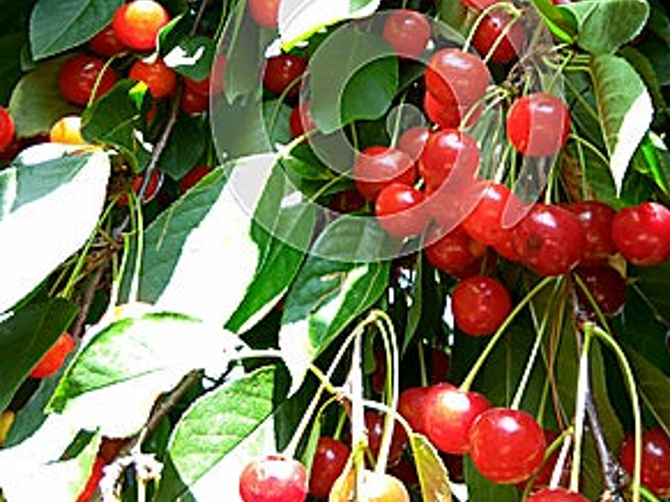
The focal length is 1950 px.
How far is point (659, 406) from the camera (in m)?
0.498
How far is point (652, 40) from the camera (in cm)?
54.2
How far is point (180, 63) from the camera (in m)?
0.544
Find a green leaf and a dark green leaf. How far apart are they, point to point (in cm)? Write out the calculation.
Green leaf: at (136, 367), depth ≈ 44.4 cm
Dark green leaf: at (212, 457), depth ≈ 47.0 cm
Gap in the image plane ≈ 2.9 cm
Depth gap = 47.0 - 44.4 = 2.6 cm
Distance = √(gap in the image plane² + depth gap²) = √(2.9² + 2.6²) = 3.9 cm
